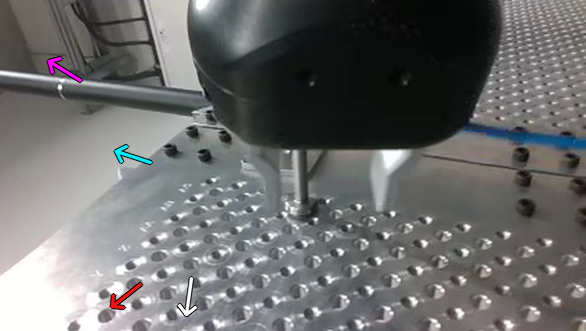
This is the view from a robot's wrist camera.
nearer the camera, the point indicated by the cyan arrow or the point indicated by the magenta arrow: The point indicated by the cyan arrow
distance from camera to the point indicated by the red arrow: 0.200 metres
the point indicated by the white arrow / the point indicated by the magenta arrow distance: 2.699 metres
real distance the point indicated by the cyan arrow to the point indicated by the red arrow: 1.671 metres
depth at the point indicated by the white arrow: 0.194 metres
